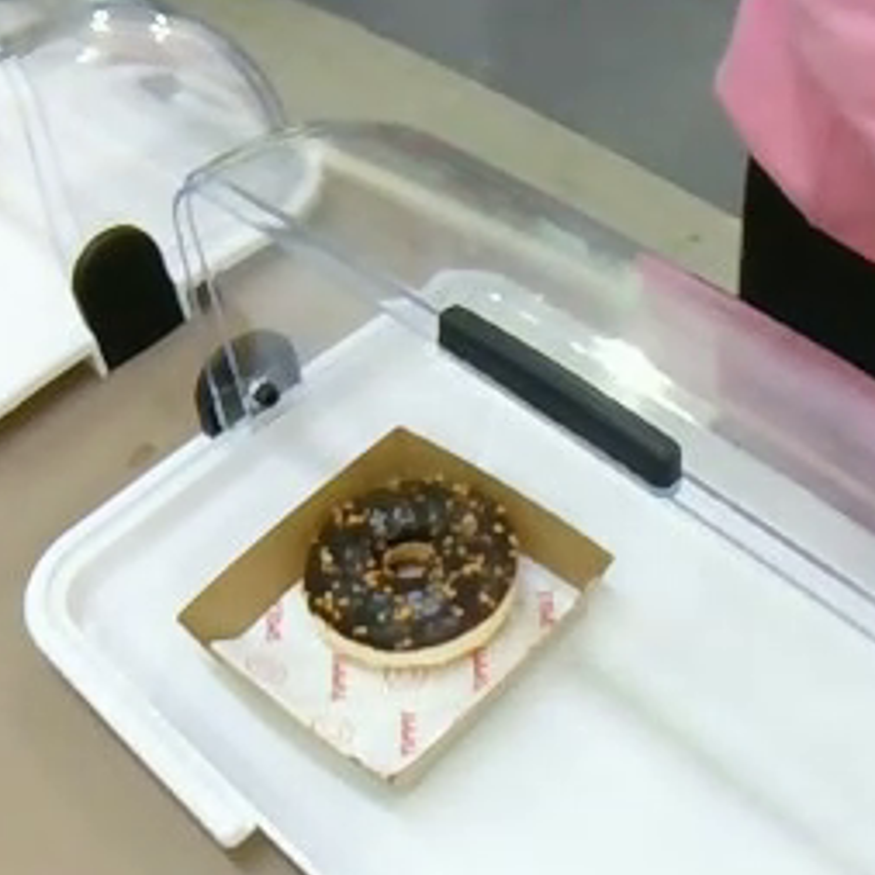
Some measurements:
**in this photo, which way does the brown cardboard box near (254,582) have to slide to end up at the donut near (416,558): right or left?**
Right.

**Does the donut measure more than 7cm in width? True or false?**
True.

